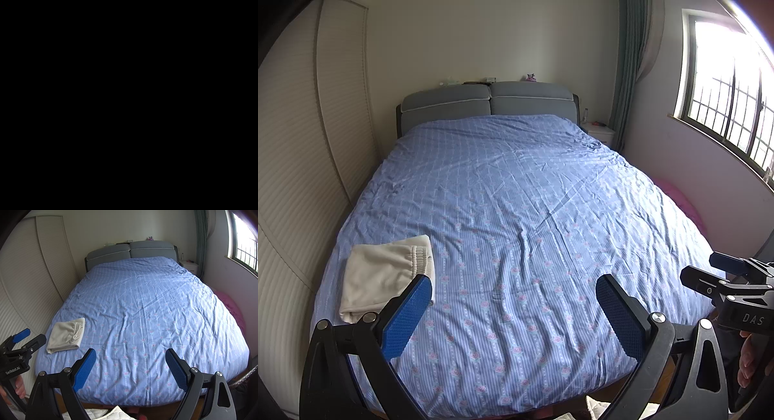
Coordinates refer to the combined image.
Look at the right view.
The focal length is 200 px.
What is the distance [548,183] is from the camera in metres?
0.901

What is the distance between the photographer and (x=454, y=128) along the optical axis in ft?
4.727

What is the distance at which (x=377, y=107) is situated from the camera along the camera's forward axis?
1.602 metres

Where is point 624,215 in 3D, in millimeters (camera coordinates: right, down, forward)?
(475, -14, 749)

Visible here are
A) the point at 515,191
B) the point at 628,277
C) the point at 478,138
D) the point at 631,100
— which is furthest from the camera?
the point at 631,100

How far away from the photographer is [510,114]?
1714mm

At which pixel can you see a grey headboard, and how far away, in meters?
(487,99), 1.684 meters

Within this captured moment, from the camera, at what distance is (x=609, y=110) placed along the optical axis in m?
2.139

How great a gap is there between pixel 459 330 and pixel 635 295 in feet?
1.719

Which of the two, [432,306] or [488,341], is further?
[432,306]

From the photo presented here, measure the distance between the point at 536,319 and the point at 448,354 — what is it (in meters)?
0.242

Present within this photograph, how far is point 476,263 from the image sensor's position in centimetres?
57.2

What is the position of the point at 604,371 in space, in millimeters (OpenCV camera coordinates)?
(239, 399, 366)

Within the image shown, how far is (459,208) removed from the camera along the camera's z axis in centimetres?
75.2

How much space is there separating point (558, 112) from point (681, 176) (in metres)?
1.398

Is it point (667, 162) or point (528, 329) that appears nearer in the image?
point (528, 329)

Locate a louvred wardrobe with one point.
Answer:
(293, 168)

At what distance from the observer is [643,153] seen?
1.795 metres

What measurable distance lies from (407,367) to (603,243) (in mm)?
715

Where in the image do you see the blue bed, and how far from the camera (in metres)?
(532,200), 0.798 metres
